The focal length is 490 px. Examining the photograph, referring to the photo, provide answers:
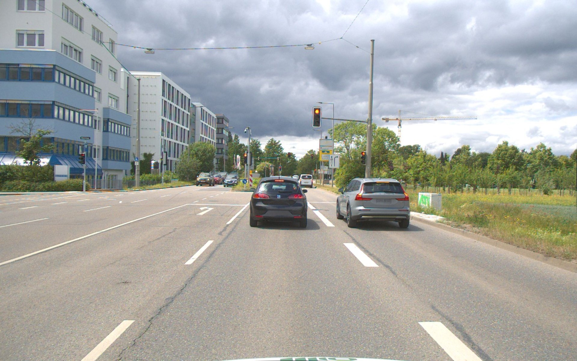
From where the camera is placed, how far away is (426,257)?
30.8 feet

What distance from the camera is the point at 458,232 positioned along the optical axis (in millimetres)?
13604

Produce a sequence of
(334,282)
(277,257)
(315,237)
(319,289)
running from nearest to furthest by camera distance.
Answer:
(319,289) < (334,282) < (277,257) < (315,237)

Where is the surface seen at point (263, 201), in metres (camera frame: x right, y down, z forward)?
(-0.85, 0.65, 13.95)

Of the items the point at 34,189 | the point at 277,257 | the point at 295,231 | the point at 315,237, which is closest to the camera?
the point at 277,257

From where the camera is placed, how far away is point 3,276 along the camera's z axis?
7251 mm

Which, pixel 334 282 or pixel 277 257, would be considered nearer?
pixel 334 282

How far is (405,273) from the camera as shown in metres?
7.91

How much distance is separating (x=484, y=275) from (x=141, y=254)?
6.18 meters

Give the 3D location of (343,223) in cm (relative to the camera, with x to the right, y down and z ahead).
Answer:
(167, 145, 1601)

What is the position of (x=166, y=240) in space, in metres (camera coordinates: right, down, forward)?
(-2.94, 1.40, 11.26)

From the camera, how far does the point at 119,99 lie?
72.5 metres

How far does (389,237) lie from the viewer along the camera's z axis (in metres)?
12.6

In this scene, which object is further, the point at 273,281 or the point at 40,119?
the point at 40,119

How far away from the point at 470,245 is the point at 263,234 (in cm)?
503

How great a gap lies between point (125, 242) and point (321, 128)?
24452mm

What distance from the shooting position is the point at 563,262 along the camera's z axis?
857 centimetres

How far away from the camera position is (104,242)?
427 inches

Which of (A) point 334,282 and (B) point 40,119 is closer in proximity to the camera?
(A) point 334,282

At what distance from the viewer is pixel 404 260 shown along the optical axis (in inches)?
353

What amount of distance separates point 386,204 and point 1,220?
12.9m

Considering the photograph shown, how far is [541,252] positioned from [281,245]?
524cm

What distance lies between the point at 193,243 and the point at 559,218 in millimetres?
19130
